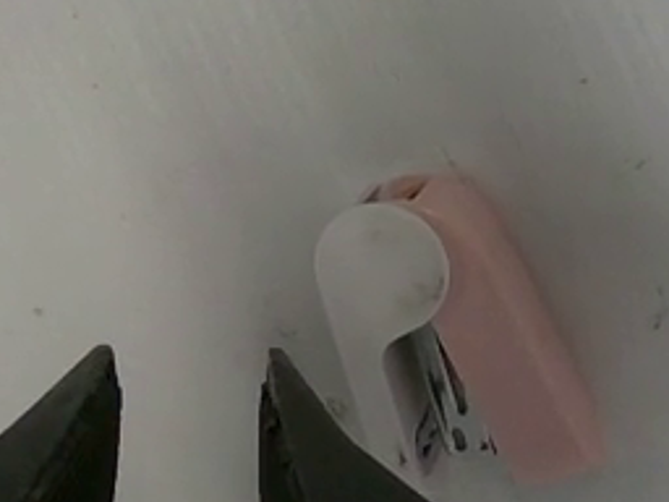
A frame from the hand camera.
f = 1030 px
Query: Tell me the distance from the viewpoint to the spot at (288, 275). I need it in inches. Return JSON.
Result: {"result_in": 9.1}
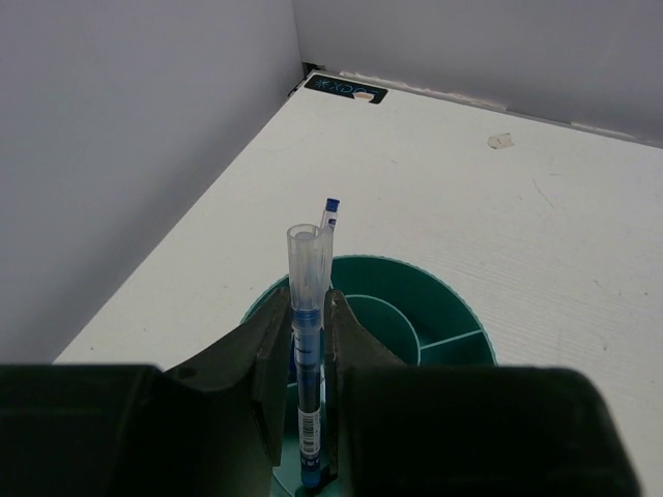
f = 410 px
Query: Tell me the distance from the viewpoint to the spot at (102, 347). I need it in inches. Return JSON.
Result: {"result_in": 13.7}
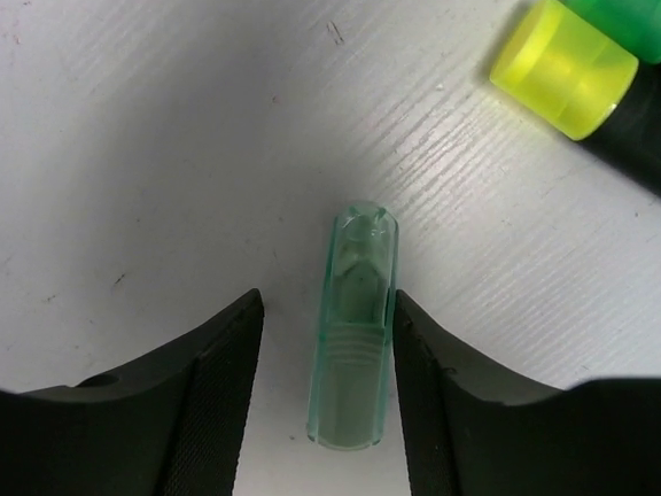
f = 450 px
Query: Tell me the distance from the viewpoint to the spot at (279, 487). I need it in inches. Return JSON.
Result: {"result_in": 6.8}
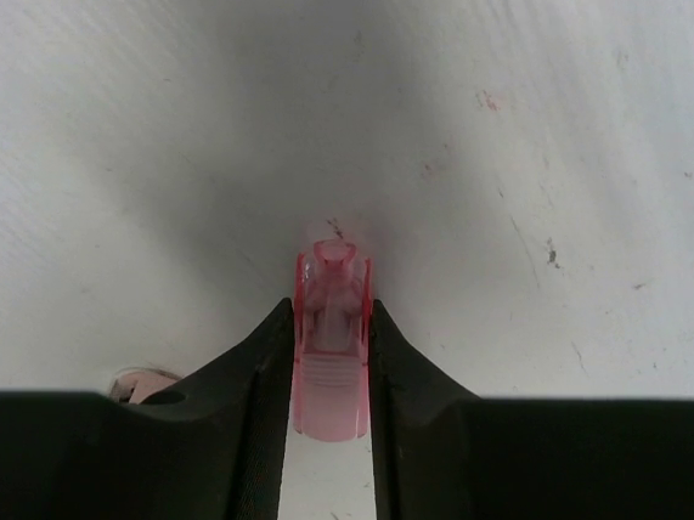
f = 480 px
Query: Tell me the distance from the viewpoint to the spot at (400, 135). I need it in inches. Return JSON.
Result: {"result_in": 4.5}
